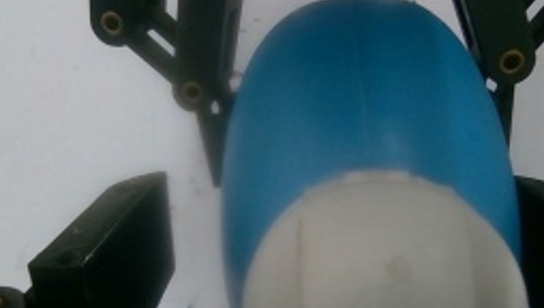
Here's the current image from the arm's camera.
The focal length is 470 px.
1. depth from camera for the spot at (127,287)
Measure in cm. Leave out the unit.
9.9
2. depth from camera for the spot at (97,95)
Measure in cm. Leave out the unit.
38.1
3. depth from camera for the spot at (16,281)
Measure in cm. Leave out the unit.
38.5
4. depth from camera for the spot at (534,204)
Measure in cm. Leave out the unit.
9.8
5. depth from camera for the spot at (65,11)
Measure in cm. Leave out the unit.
39.2
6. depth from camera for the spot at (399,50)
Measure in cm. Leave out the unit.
6.6
